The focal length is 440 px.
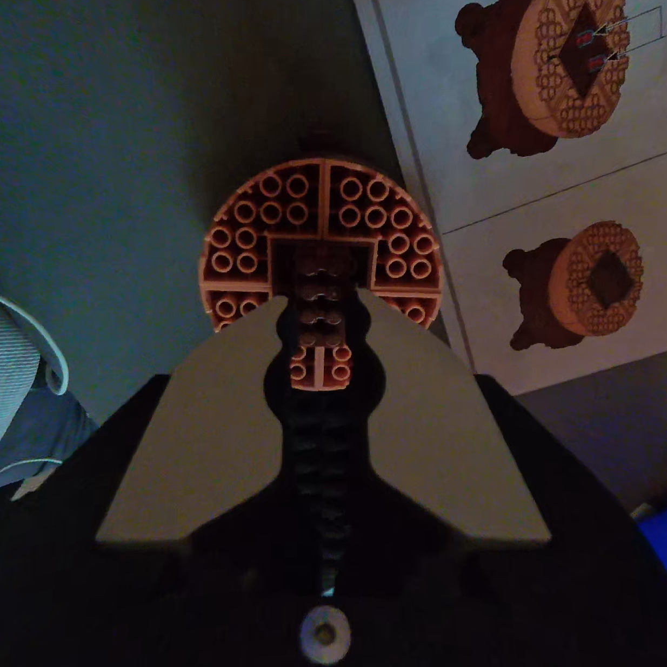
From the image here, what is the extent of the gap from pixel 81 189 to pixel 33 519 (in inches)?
6.21

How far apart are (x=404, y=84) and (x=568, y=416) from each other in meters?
0.19

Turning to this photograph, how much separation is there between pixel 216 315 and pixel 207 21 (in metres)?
0.11

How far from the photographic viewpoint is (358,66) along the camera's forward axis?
0.537ft

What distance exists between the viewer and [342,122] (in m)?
0.17

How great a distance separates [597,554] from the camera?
6.1 centimetres

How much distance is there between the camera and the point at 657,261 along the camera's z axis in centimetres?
20.0

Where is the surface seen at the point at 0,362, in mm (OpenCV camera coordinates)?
(-160, 14, 206)

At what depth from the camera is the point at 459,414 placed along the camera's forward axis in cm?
8.4

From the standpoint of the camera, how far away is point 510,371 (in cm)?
22.4

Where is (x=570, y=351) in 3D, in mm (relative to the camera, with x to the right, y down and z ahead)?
(118, 9, 219)

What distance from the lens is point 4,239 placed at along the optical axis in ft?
0.62

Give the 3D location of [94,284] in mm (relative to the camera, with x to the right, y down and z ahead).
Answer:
(-111, -23, 200)

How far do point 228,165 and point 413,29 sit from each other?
0.09m

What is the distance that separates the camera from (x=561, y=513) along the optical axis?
0.07 metres

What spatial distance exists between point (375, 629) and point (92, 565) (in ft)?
0.13

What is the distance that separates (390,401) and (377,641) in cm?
4.4

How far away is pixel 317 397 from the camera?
208 millimetres
